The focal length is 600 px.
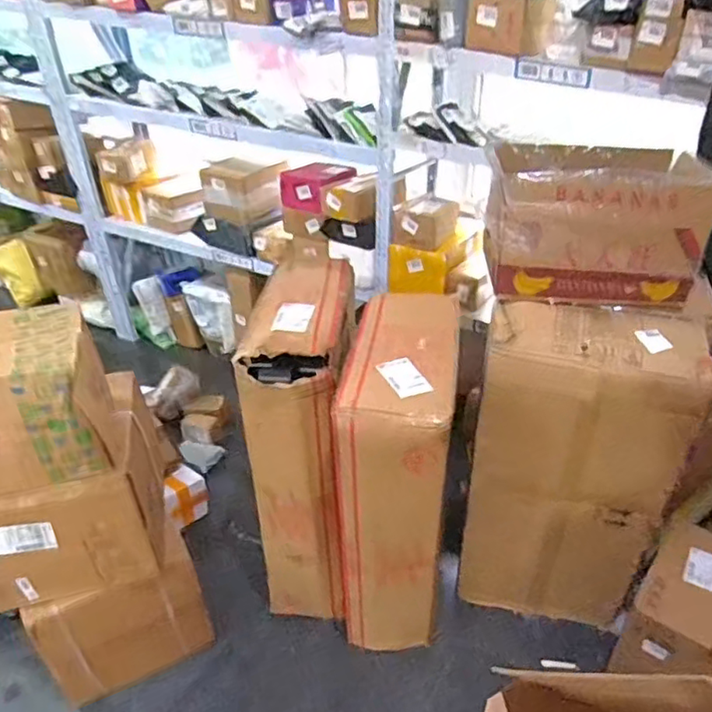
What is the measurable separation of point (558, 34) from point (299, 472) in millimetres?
1158

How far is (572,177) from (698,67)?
414mm

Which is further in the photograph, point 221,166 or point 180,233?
point 180,233

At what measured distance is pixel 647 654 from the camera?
110.8cm

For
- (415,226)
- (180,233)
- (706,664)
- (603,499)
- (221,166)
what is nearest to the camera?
(706,664)

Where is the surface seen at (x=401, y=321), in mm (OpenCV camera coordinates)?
(105, -62, 1309)

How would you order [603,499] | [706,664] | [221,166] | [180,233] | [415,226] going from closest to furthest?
1. [706,664]
2. [603,499]
3. [415,226]
4. [221,166]
5. [180,233]

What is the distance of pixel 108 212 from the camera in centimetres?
254.5

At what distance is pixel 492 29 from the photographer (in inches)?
60.45

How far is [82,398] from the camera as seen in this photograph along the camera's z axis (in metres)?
1.119

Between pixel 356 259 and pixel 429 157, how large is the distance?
37.2 centimetres

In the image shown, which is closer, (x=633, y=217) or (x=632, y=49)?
(x=633, y=217)

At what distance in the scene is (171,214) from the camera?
94.96 inches

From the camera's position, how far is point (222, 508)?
188.5 cm

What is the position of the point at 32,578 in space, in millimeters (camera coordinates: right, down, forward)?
(-613, 438, 1194)

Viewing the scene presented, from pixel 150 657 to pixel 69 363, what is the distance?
715mm

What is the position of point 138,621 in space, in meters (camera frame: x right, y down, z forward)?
(-0.468, 0.586, 1.308)

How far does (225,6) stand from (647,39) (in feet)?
3.825

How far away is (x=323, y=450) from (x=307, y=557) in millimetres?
300

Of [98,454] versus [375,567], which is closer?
[98,454]

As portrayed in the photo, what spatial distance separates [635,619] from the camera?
113.7 centimetres

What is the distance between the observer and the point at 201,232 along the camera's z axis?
227.4 centimetres

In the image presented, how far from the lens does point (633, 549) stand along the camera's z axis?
127.5cm
